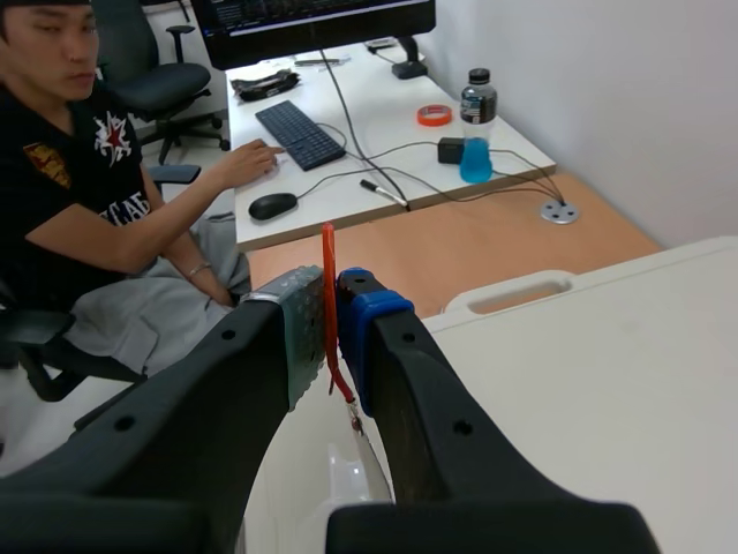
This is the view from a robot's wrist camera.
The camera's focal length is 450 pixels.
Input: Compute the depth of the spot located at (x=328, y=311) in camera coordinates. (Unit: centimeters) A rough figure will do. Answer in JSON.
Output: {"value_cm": 12}
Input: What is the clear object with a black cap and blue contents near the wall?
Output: It is a plastic drink bottle with blue liquid in it.
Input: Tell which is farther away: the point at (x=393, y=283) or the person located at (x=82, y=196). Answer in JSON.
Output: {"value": "person located at (x=82, y=196)"}
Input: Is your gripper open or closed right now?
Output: Closed, on a thin red item
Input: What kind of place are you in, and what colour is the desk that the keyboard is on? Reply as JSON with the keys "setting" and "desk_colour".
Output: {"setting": "office", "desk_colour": "white"}
